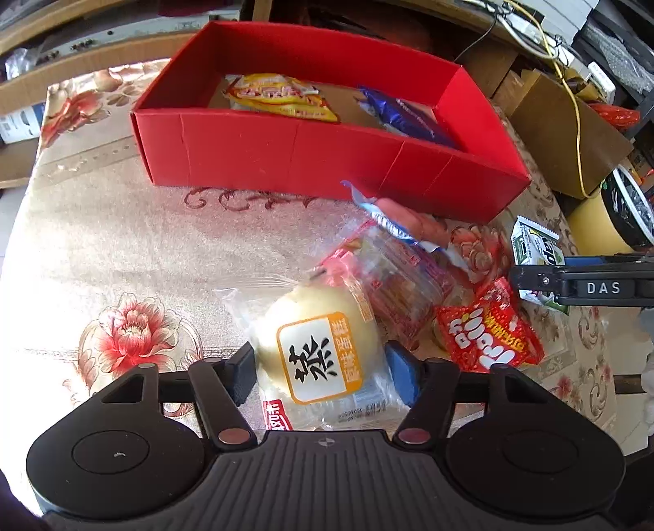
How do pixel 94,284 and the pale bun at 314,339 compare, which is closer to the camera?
The nearer one is the pale bun at 314,339.
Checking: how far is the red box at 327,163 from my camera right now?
About 185 mm from the camera.
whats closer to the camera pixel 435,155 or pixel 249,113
Should be pixel 249,113.
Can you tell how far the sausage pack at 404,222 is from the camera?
Depth: 172 mm.
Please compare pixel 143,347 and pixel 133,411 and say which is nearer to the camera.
Pixel 133,411, it seems.
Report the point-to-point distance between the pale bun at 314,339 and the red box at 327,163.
~115 mm
